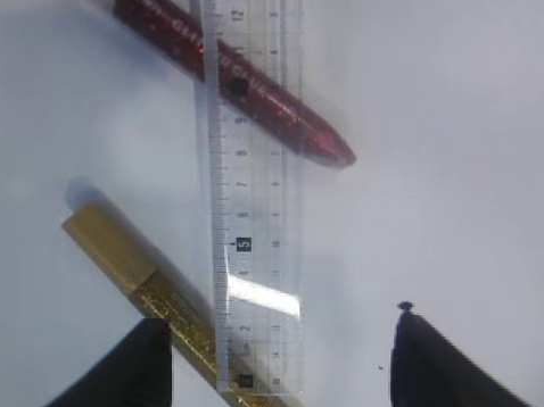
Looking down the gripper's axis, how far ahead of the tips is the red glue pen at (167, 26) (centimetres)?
7.3 centimetres or so.
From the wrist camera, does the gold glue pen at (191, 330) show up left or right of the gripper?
Pretty sure it's left.
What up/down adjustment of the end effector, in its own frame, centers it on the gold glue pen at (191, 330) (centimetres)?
Move the gripper 3.6 centimetres down.
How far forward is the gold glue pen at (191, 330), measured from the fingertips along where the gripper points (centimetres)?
Something like 6.5 centimetres.
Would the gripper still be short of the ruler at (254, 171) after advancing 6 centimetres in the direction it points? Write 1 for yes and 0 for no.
1
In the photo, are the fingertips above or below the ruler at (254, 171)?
In the photo, the fingertips are below the ruler at (254, 171).
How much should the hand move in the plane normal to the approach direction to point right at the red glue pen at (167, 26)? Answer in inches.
You'd move 1.3 inches to the left and 2.5 inches up.
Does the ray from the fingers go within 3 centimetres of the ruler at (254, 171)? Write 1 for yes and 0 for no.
1
